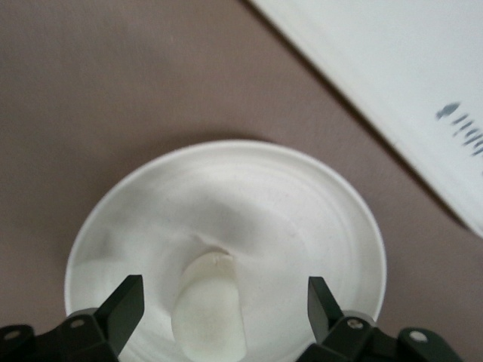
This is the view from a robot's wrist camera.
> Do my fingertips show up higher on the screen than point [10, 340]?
yes
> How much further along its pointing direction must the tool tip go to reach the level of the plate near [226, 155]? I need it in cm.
1.0 centimetres
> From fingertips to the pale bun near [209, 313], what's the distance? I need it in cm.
1.9 centimetres
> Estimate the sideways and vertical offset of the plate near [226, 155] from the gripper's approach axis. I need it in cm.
right by 0.1 centimetres; up by 7.8 centimetres
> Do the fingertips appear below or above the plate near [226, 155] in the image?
below
